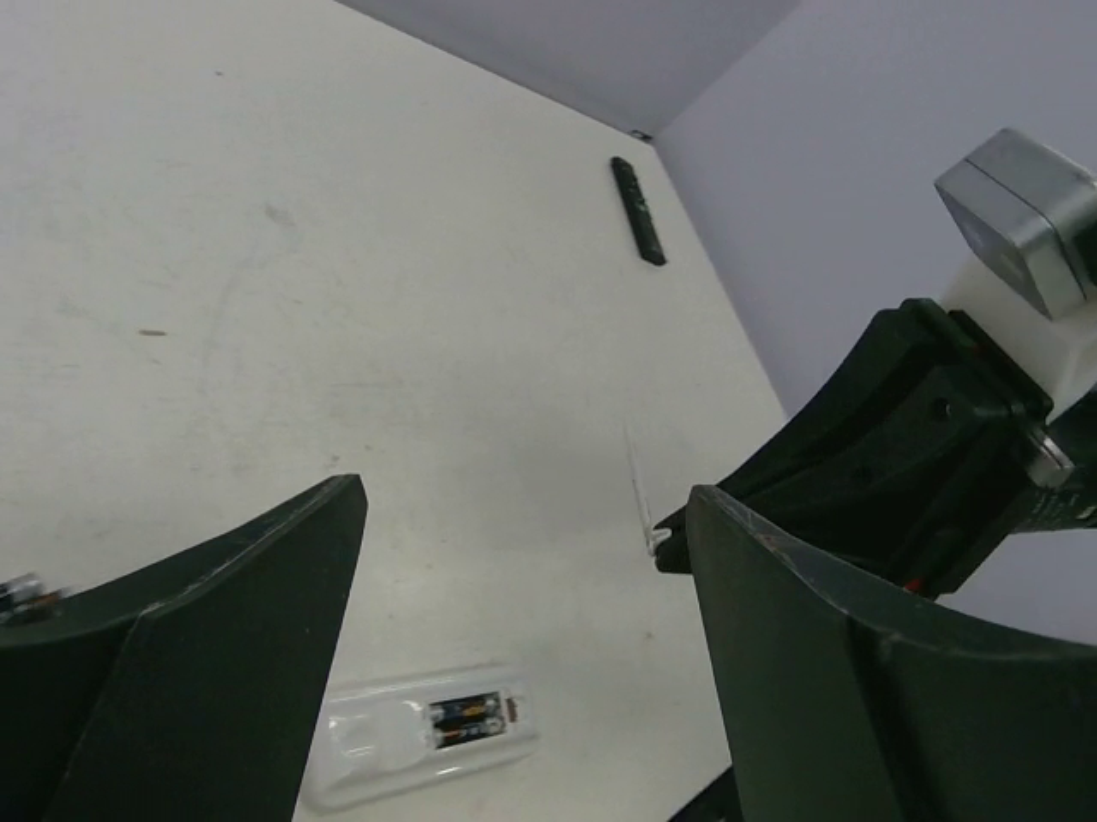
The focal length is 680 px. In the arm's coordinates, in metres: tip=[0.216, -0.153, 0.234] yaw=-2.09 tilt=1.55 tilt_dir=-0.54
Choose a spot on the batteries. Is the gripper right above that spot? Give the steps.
Batteries: pixel (467, 716)
Spot straight below the gripper: (183, 697)
Error right in the image ≈ 0.133 m
Error up in the image ≈ 0.013 m, ignoring height (the point only appears below the landing spot because of the viewpoint)
Image right, in the arm's axes = (cos(yaw), sin(yaw)) = (cos(-2.09), sin(-2.09)) = (-0.496, -0.868)
Image up, in the arm's axes = (-sin(yaw), cos(yaw)) = (0.868, -0.496)
Move = error right * image right + error up * image up = 0.133 * (-0.496, -0.868) + 0.013 * (0.868, -0.496) = (-0.055, -0.122) m
New position = tip + move = (0.216, -0.153) + (-0.055, -0.122) = (0.161, -0.275) m
Distance to move = sqrt((-0.055)^2 + (-0.122)^2) = 0.134 m
Lined up (within 0.02 m)? 0.134 >= 0.02, so no
